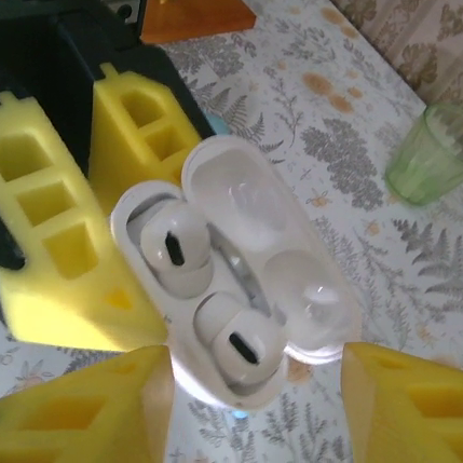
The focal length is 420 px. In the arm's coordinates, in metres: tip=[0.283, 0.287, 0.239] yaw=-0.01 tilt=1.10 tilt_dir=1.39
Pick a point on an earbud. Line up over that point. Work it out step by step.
Earbud: pixel (245, 341)
Where the gripper would land: (257, 364)
Offset right in the picture: about -0.003 m
Offset up in the picture: about 0.004 m
Picture right, in the arm's axes = (cos(yaw), sin(yaw)) = (cos(-0.01), sin(-0.01)) = (1.000, -0.010)
Picture up, in the arm's axes = (-sin(yaw), cos(yaw)) = (0.010, 1.000)
Move = offset right * picture right + offset up * picture up = -0.003 * (1.000, -0.010) + 0.004 * (0.010, 1.000) = (-0.003, 0.004) m
New position = tip + move = (0.283, 0.287) + (-0.003, 0.004) = (0.280, 0.291) m
Length of the move = sqrt((-0.003)^2 + 0.004^2) = 0.005 m
Lined up before the move (within 0.02 m)? 0.005 < 0.02, so yes
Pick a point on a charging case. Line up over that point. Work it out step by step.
Charging case: pixel (272, 260)
Where the gripper would land: (257, 364)
Offset right in the picture: about 0.001 m
Offset up in the picture: about 0.021 m
Picture right, in the arm's axes = (cos(yaw), sin(yaw)) = (cos(-0.01), sin(-0.01)) = (1.000, -0.010)
Picture up, in the arm's axes = (-sin(yaw), cos(yaw)) = (0.010, 1.000)
Move = offset right * picture right + offset up * picture up = 0.001 * (1.000, -0.010) + 0.021 * (0.010, 1.000) = (0.001, 0.021) m
New position = tip + move = (0.283, 0.287) + (0.001, 0.021) = (0.284, 0.308) m
Length of the move = sqrt(0.001^2 + 0.021^2) = 0.021 m
Lined up before the move (within 0.02 m)? 0.021 >= 0.02, so no
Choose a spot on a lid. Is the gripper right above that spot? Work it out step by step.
Lid: pixel (231, 182)
Where the gripper would land: (257, 364)
Offset right in the picture: about -0.010 m
Offset up in the picture: about 0.037 m
Picture right, in the arm's axes = (cos(yaw), sin(yaw)) = (cos(-0.01), sin(-0.01)) = (1.000, -0.010)
Picture up, in the arm's axes = (-sin(yaw), cos(yaw)) = (0.010, 1.000)
Move = offset right * picture right + offset up * picture up = -0.010 * (1.000, -0.010) + 0.037 * (0.010, 1.000) = (-0.010, 0.037) m
New position = tip + move = (0.283, 0.287) + (-0.010, 0.037) = (0.273, 0.324) m
Length of the move = sqrt((-0.010)^2 + 0.037^2) = 0.038 m
Lined up (within 0.02 m)? 0.038 >= 0.02, so no
